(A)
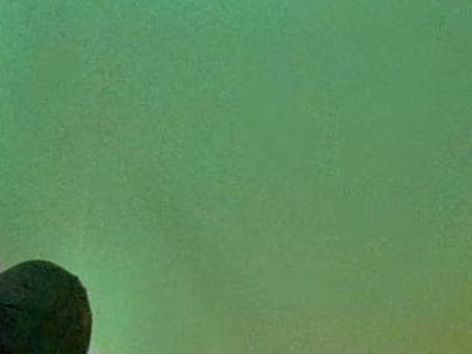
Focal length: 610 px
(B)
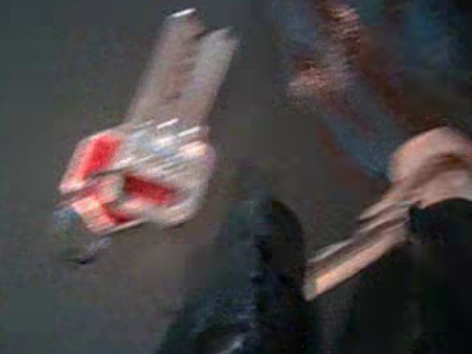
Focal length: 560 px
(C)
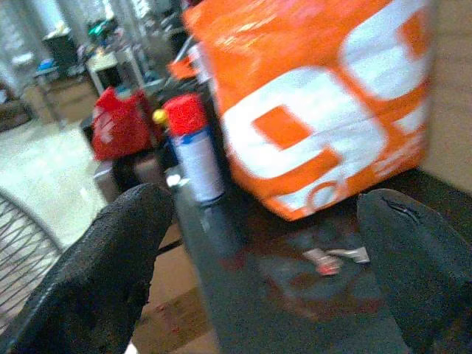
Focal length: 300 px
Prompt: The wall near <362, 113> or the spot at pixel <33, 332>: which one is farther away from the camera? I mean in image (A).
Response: The wall near <362, 113>.

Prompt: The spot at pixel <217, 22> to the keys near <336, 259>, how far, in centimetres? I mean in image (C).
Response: 34.4cm.

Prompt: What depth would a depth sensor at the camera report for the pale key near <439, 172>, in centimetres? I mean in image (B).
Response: 12.4cm.

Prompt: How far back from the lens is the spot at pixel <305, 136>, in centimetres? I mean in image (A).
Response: 17.1cm.

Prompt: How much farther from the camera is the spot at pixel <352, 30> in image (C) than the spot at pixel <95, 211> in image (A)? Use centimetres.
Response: 12.2cm.

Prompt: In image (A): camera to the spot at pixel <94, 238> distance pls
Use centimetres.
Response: 24.3cm.

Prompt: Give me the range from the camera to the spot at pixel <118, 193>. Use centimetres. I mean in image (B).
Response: 13.0cm.

